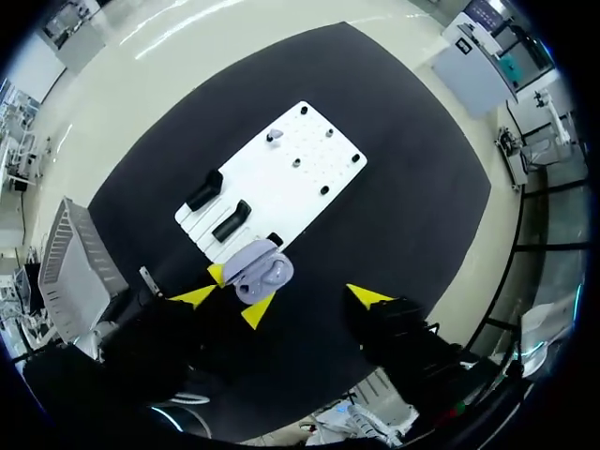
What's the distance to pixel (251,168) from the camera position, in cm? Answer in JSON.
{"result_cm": 29.4}
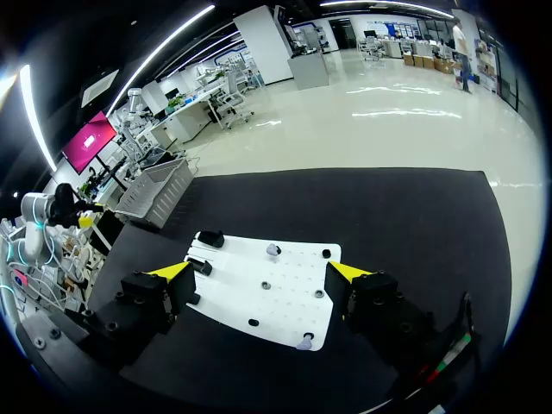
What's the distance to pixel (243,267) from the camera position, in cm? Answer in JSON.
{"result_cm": 28.9}
